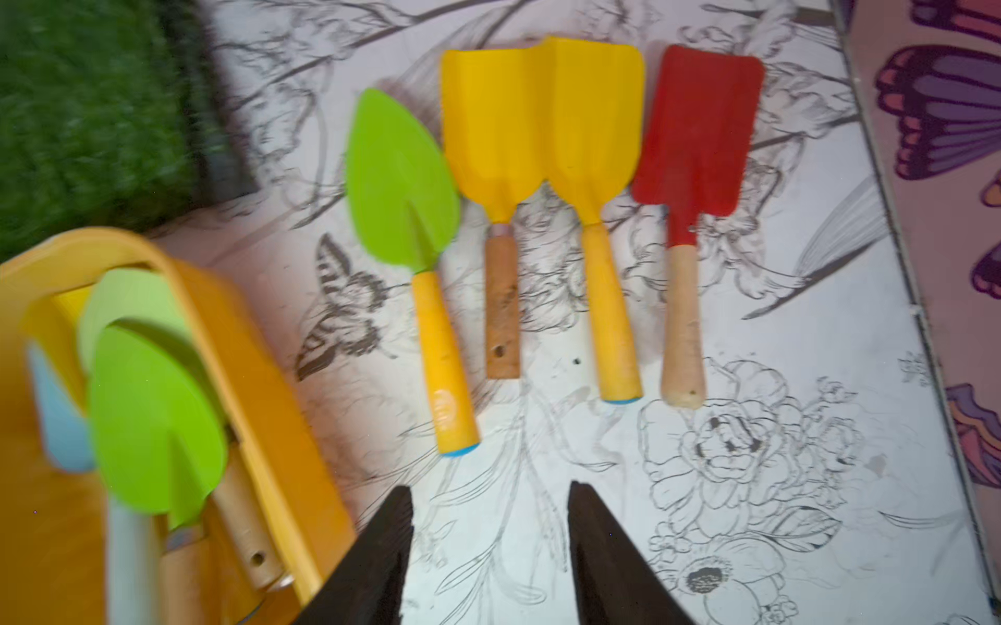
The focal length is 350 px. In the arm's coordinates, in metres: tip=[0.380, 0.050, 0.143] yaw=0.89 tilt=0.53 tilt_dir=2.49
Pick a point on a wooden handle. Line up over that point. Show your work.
Wooden handle: at (683, 376)
Spot straight below the gripper: (498, 405)
Error right in the picture ≈ 0.098 m
Error up in the picture ≈ 0.023 m
Picture right, in the arm's axes = (cos(yaw), sin(yaw)) = (cos(0.89), sin(0.89)) = (0.629, 0.777)
Picture up, in the arm's axes = (-sin(yaw), cos(yaw)) = (-0.777, 0.629)
Move = error right × picture right + error up × picture up = 0.098 × (0.629, 0.777) + 0.023 × (-0.777, 0.629) = (0.044, 0.091) m
Target = tip + move = (0.380, 0.050) + (0.044, 0.091) = (0.424, 0.141) m
Distance to move = √(0.044² + 0.091²) = 0.101 m
Lined up to begin with (within 0.02 m)? 0.101 ≥ 0.02, so no
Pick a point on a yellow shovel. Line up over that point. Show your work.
Yellow shovel: at (491, 115)
Spot straight below the gripper: (498, 405)
Error right in the picture ≈ -0.005 m
Error up in the picture ≈ 0.173 m
Picture right, in the arm's axes = (cos(yaw), sin(yaw)) = (cos(0.89), sin(0.89)) = (0.629, 0.777)
Picture up, in the arm's axes = (-sin(yaw), cos(yaw)) = (-0.777, 0.629)
Move = error right × picture right + error up × picture up = -0.005 × (0.629, 0.777) + 0.173 × (-0.777, 0.629) = (-0.138, 0.105) m
Target = tip + move = (0.380, 0.050) + (-0.138, 0.105) = (0.242, 0.155) m
Distance to move = √((-0.138)² + 0.105²) = 0.173 m
Lined up to begin with (within 0.02 m)? 0.173 ≥ 0.02, so no
